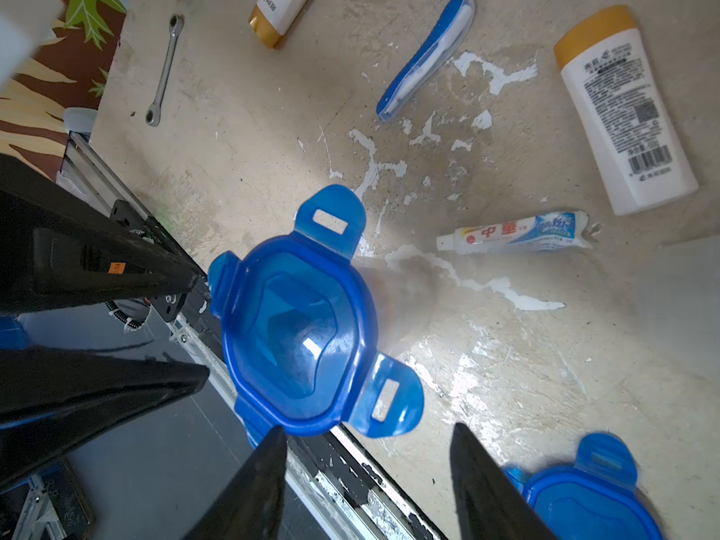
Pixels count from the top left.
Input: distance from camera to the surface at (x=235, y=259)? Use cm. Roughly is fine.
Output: 16 centimetres
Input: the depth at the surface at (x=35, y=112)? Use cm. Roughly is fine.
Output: 50 centimetres
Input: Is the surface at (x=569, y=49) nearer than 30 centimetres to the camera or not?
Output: yes
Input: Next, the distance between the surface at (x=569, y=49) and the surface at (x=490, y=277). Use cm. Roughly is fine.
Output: 15 centimetres
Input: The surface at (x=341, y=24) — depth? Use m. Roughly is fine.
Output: 0.30 metres
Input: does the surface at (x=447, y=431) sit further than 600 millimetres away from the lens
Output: no
